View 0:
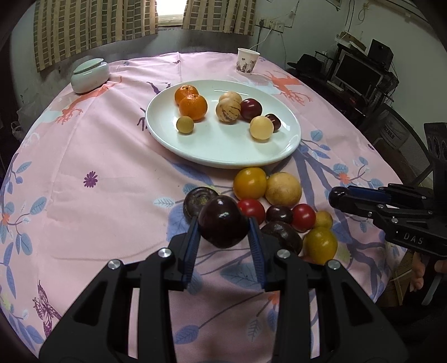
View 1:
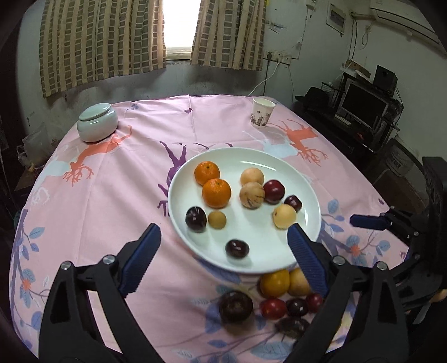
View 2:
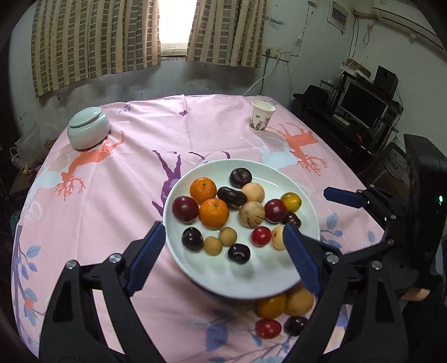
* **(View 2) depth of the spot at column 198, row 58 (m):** 0.810
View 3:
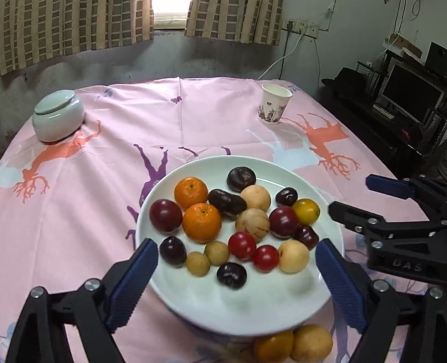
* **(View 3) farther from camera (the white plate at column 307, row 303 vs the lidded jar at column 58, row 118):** lidded jar
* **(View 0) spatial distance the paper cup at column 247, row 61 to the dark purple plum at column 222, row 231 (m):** 0.523
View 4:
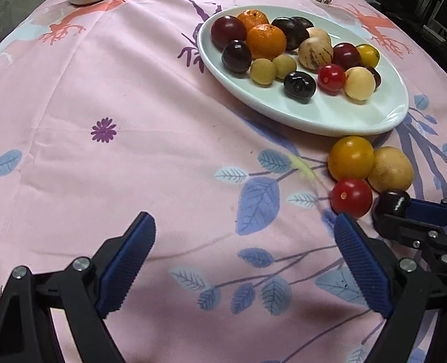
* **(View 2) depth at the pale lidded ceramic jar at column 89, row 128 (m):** 0.332
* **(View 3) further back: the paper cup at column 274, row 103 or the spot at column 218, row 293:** paper cup at column 274, row 103
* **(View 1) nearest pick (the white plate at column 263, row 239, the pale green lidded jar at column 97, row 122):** white plate
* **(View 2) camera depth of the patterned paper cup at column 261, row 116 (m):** 0.454
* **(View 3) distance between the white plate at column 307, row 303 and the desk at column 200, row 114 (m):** 0.433
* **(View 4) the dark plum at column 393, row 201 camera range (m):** 0.151
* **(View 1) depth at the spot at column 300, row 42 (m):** 0.935
